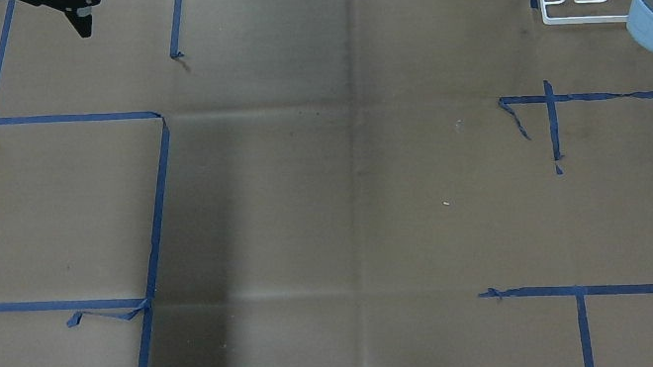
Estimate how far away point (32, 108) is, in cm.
90.9
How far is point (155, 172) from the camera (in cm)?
86.3
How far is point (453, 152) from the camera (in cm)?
85.3
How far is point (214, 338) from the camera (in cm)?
77.5
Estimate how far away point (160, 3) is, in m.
0.97
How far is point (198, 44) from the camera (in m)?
0.94
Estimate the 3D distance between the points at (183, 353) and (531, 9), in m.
0.62
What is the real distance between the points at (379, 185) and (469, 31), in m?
0.24
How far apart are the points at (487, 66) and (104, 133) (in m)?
0.50
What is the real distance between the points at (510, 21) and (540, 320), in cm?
38.8
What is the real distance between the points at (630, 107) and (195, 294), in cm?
57.7
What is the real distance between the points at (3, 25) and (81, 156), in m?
0.25
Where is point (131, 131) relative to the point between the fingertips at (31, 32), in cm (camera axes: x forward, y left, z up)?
32.0, 1.4, -8.8
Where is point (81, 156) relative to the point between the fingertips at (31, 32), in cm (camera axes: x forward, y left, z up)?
30.5, 7.2, -12.0
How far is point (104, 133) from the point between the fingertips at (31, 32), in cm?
33.6
